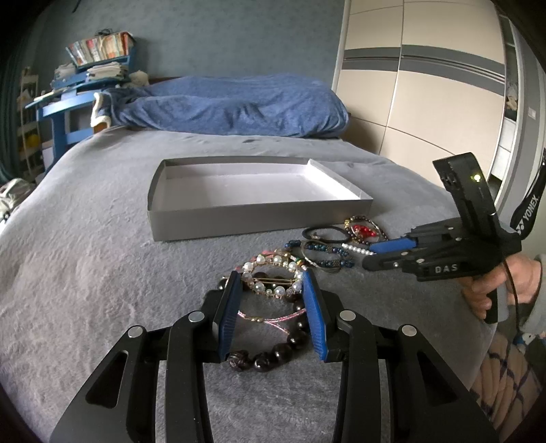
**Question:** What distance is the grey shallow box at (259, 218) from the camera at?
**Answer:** about 0.22m

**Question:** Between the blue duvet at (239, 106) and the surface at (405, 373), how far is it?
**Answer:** about 1.12m

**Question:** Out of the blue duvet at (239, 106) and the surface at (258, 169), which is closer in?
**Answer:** the surface at (258, 169)

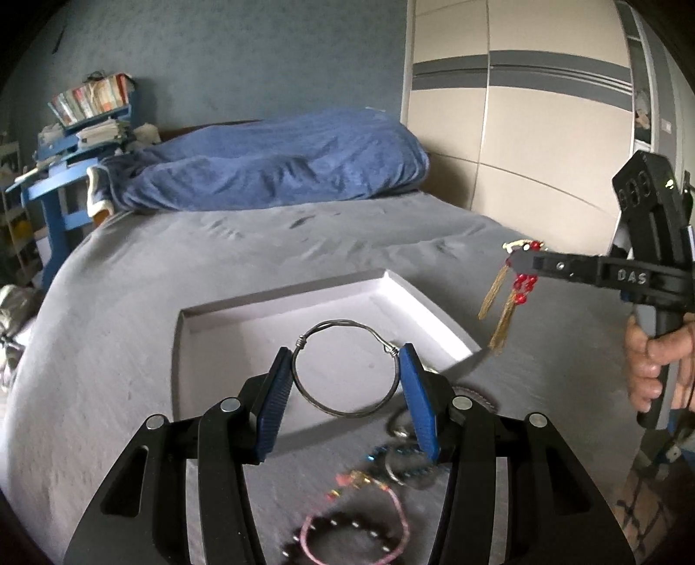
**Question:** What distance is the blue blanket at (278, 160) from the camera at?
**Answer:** about 0.90m

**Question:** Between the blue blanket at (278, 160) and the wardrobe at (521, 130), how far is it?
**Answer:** about 1.22m

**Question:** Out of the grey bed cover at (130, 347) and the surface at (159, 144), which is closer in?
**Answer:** the grey bed cover at (130, 347)

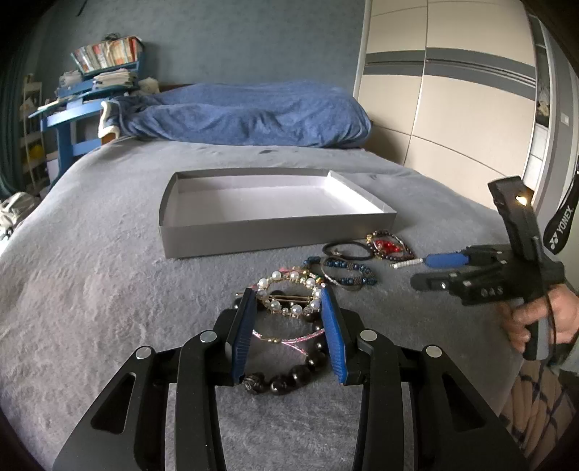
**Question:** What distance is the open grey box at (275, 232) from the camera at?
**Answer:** about 0.22m

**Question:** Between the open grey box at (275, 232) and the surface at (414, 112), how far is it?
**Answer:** about 1.68m

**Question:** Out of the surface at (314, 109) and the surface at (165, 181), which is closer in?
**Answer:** the surface at (165, 181)

